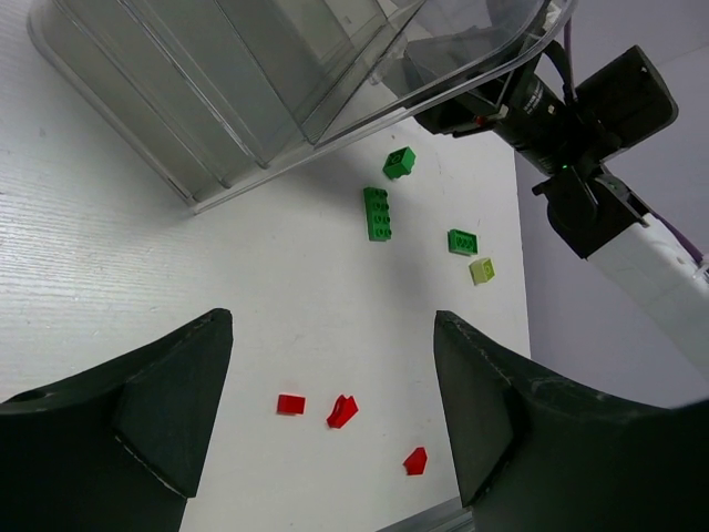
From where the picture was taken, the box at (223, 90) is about 25.5cm away.
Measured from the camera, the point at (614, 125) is 35.9cm away.
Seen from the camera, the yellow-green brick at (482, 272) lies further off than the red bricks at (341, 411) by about 23.8cm.
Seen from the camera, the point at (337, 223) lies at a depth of 49.3cm.
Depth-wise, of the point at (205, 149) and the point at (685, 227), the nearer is the point at (205, 149).
